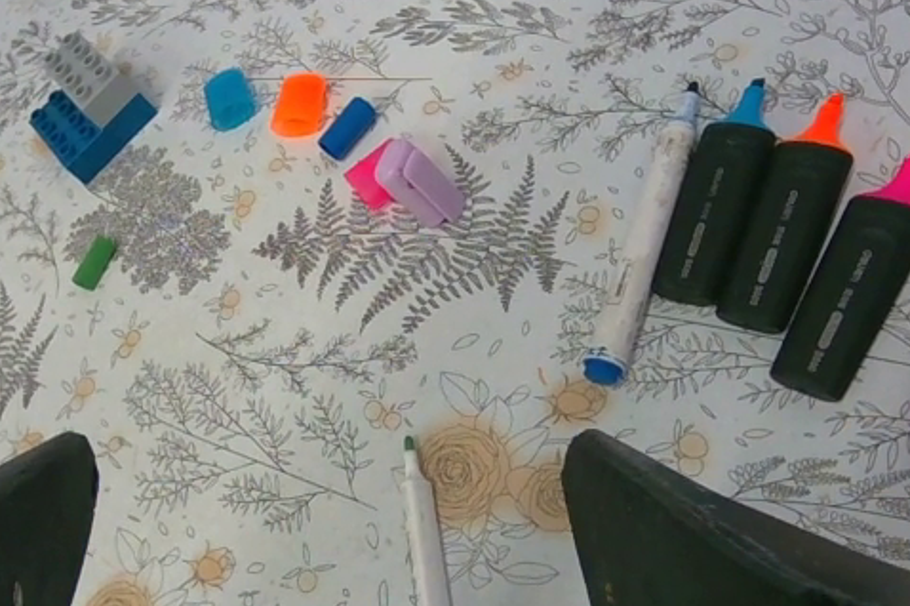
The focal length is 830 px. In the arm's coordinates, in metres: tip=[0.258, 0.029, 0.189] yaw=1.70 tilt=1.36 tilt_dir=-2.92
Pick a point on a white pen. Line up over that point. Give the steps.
White pen: pixel (619, 319)
Where the gripper would land: (545, 601)
Error right in the picture ≈ 0.043 m
Error up in the picture ≈ 0.098 m
Picture right, in the arm's axes = (cos(yaw), sin(yaw)) = (cos(1.70), sin(1.70)) = (-0.129, 0.992)
Picture up, in the arm's axes = (-sin(yaw), cos(yaw)) = (-0.992, -0.129)
Move = error right × picture right + error up × picture up = 0.043 × (-0.129, 0.992) + 0.098 × (-0.992, -0.129) = (-0.103, 0.030) m
Target = tip + move = (0.258, 0.029) + (-0.103, 0.030) = (0.155, 0.059) m
Length of the move = √((-0.103)² + 0.030²) = 0.107 m
Lined up to begin with (within 0.02 m)? 0.107 ≥ 0.02, so no
